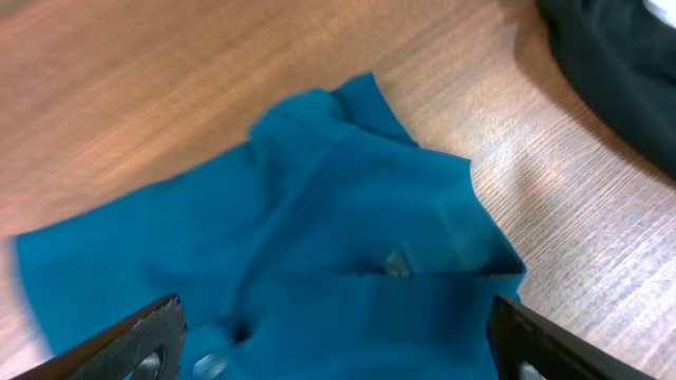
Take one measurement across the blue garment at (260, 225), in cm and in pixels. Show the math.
Real size ≈ 30.9 cm
Edges: (53, 224), (497, 227)
Size in pixels = √((497 - 53)² + (227 - 224)²) = 444 px
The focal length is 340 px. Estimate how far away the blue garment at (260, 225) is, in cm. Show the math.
Distance = focal length · real size / size in pixels = 340 · 30.9 / 444 = 23.7 cm
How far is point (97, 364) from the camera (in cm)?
6.2
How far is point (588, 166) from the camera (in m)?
0.259
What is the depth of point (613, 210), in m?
0.251
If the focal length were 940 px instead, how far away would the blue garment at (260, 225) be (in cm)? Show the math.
Distance = focal length · real size / size in pixels = 940 · 30.9 / 444 = 65.4 cm
